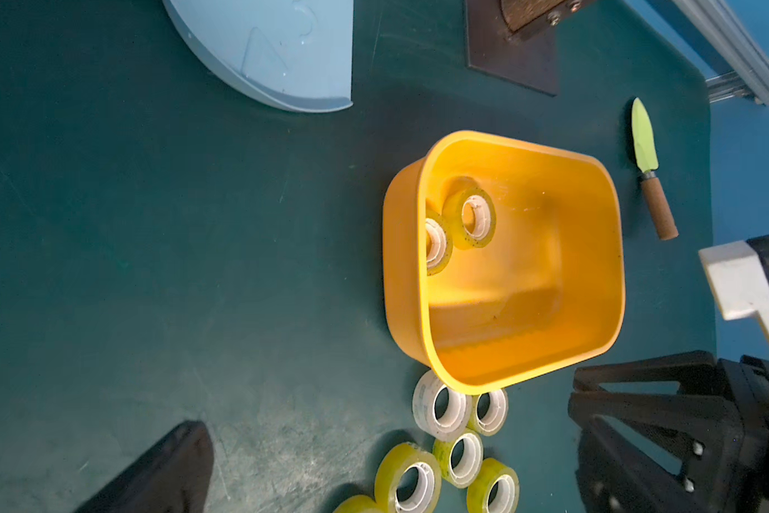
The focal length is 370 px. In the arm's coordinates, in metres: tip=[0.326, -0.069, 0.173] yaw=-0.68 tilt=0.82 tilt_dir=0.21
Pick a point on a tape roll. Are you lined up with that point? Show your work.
Tape roll: pixel (407, 459)
Going straight down, the gripper lands at: (248, 327)
Error right in the image ≈ 0.108 m
Error up in the image ≈ -0.093 m
Image right, in the arm's axes = (cos(yaw), sin(yaw)) = (cos(-0.68), sin(-0.68)) = (0.778, -0.629)
Image up, in the arm's axes = (-sin(yaw), cos(yaw)) = (0.629, 0.778)
Move = error right · image right + error up · image up = 0.108 · (0.778, -0.629) + (-0.093) · (0.629, 0.778) = (0.026, -0.140) m
New position = tip + move = (0.326, -0.069) + (0.026, -0.140) = (0.352, -0.209) m
Length of the move = √(0.026² + (-0.140)²) = 0.142 m
Lined up (within 0.02 m)? 0.142 ≥ 0.02, so no
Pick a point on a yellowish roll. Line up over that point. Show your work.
Yellowish roll: pixel (470, 216)
Going straight down, the gripper lands at: (248, 327)
Error right in the image ≈ 0.173 m
Error up in the image ≈ 0.071 m
Image right, in the arm's axes = (cos(yaw), sin(yaw)) = (cos(-0.68), sin(-0.68)) = (0.778, -0.629)
Image up, in the arm's axes = (-sin(yaw), cos(yaw)) = (0.629, 0.778)
Move = error right · image right + error up · image up = 0.173 · (0.778, -0.629) + 0.071 · (0.629, 0.778) = (0.179, -0.054) m
New position = tip + move = (0.326, -0.069) + (0.179, -0.054) = (0.505, -0.123) m
Length of the move = √(0.179² + (-0.054)²) = 0.187 m
Already lined up (within 0.02 m)? 0.187 ≥ 0.02, so no
